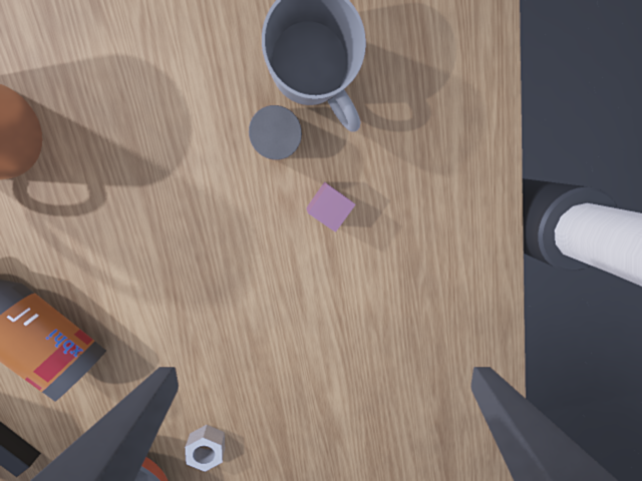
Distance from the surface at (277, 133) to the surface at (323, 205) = 7.6 cm
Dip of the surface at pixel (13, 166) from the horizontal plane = 87 degrees
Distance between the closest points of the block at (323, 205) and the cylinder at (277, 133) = 4.2 cm
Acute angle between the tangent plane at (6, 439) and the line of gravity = 0 degrees
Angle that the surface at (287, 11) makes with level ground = 88 degrees
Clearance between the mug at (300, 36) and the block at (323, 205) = 5.1 cm
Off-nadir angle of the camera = 15 degrees
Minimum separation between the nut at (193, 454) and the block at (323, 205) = 26.9 cm
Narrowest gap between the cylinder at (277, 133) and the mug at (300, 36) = 1.0 cm
